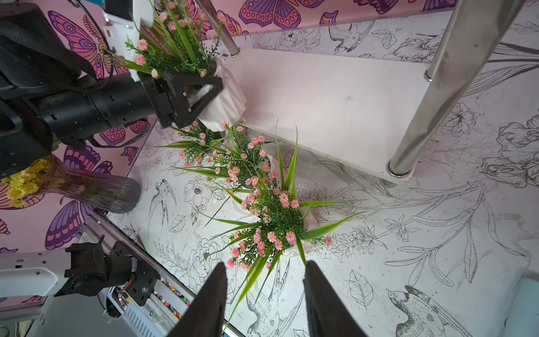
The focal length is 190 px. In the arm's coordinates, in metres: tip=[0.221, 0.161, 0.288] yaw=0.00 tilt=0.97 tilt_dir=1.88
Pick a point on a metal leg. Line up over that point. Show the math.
Metal leg: at (481, 19)
Going straight down, the gripper lands at: (331, 266)
Error right in the picture ≈ 0.126 m
Error up in the picture ≈ 0.117 m
Picture right, in the arm's axes = (cos(yaw), sin(yaw)) = (cos(0.00), sin(0.00)) = (1.000, 0.000)
Picture up, in the arm's axes = (-sin(yaw), cos(yaw)) = (0.000, 1.000)
Move = error right · picture right + error up · picture up = 0.126 · (1.000, 0.000) + 0.117 · (0.000, 1.000) = (0.126, 0.117) m
Target = tip + move = (0.221, 0.161) + (0.126, 0.117) = (0.347, 0.278) m
Distance to move = √(0.126² + 0.117²) = 0.172 m
Lined up already (within 0.02 m)? 0.172 ≥ 0.02, so no
